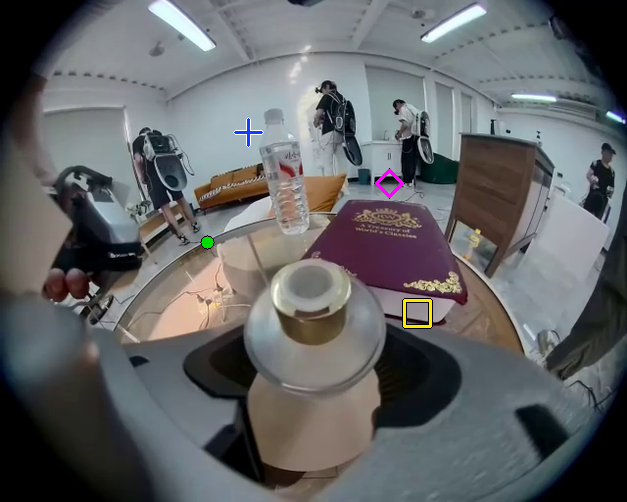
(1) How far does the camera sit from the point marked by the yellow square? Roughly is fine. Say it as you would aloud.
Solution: Eleven centimetres
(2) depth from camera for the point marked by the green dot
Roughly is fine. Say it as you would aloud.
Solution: Thirty-four centimetres
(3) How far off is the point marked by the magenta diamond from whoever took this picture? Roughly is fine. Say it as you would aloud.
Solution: Two hundred sixty-eight centimetres
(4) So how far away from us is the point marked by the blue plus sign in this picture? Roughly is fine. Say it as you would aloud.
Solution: Two hundred thirty-six centimetres
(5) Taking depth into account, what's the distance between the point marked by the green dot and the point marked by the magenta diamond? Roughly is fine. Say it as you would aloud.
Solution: Three hundred twenty centimetres
